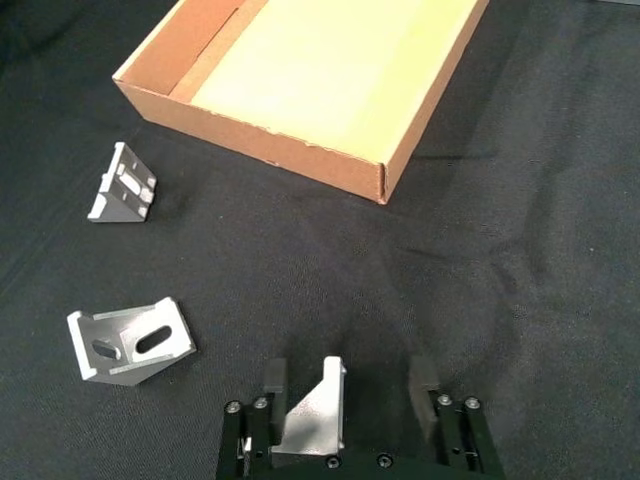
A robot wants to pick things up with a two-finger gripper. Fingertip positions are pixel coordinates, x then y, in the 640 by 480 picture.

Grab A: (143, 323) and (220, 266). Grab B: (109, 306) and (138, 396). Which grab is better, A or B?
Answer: B

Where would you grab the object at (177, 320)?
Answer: [[113, 285], [150, 414]]

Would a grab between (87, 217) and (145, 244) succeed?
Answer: No

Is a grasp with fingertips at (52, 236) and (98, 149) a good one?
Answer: No

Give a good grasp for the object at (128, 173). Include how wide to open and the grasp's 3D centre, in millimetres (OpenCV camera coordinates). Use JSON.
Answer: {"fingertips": [[126, 240], [151, 150]], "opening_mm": 68, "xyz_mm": [-116, -31, 254]}

